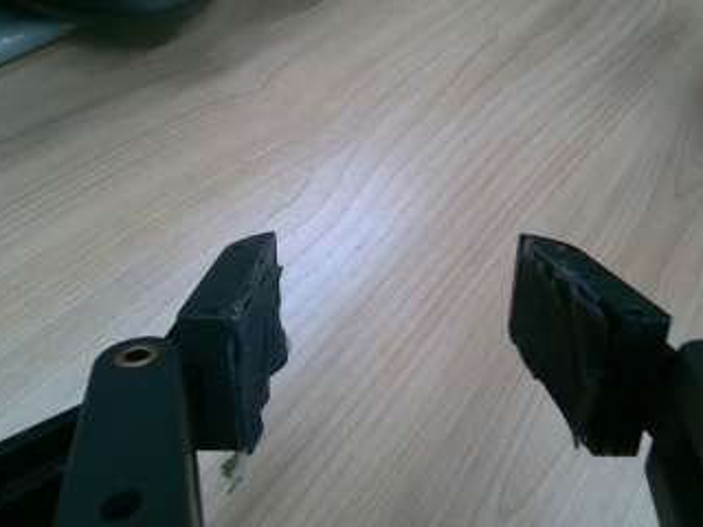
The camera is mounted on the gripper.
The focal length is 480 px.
**Question:** The spot at column 460, row 435 is how far from the camera, in centimetres? Leave out the unit.
**Answer:** 16.1

**Question:** How far back from the lens is the spot at column 201, row 227, in centimetres? Leave out the unit.
**Answer:** 17.4

**Question:** which one closer to camera, the spot at column 416, row 396 or the spot at column 297, row 146?
**Answer:** spot at column 416, row 396

**Question:** Does the gap between the lens and the spot at column 45, row 306 exceed 10 cm? (Y/N)
**Answer:** Y

**Question:** If I'm looking through this camera, how far away is the spot at column 378, row 389, in centimetres? Leave out the unit.
**Answer:** 16.2

**Question:** How far are the spot at column 297, row 146 and the spot at column 378, row 389 from each other, in centimetres? Leave out the unit.
**Answer:** 10.5

